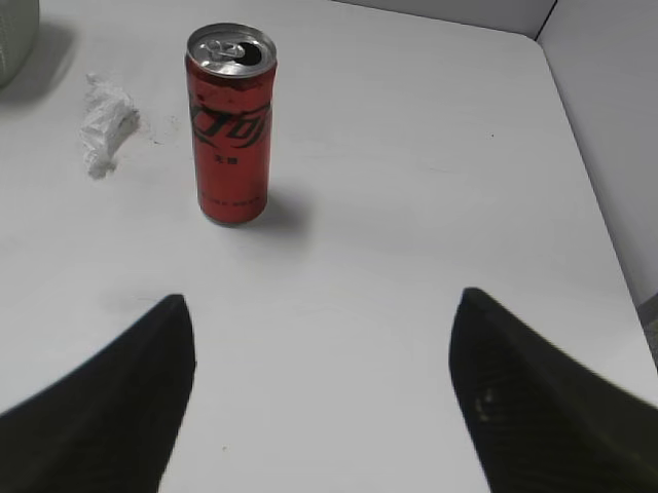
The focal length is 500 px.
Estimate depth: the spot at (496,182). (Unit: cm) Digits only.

46.3

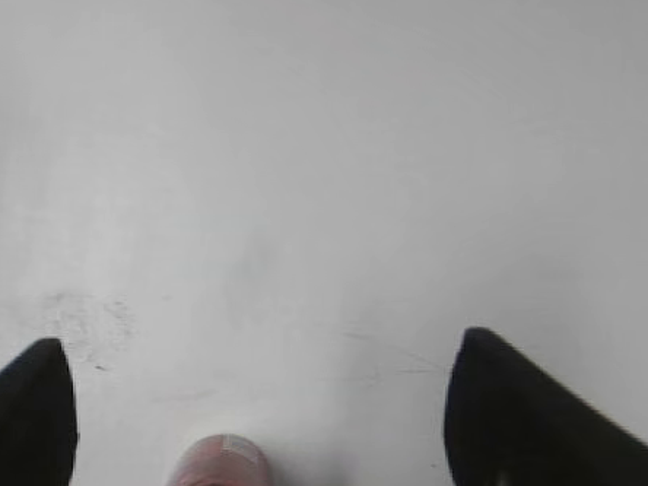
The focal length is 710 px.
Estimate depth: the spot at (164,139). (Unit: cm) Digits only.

40.5

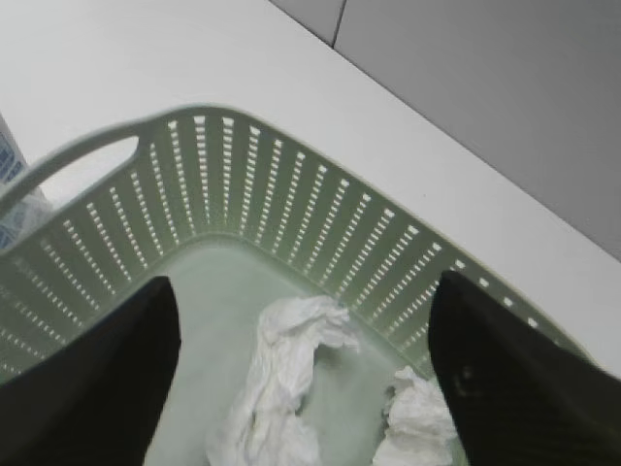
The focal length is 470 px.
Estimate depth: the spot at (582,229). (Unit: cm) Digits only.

30.7

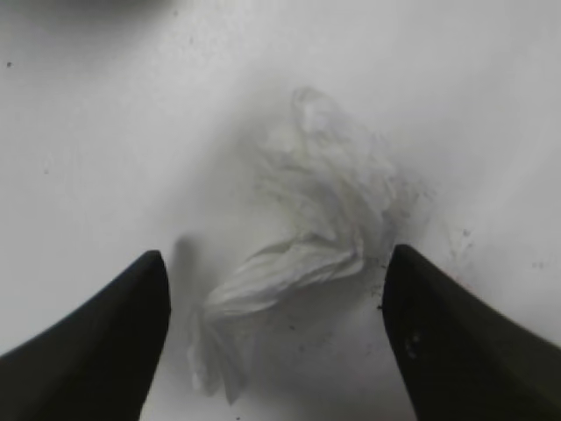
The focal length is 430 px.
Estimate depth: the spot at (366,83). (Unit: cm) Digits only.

12.8

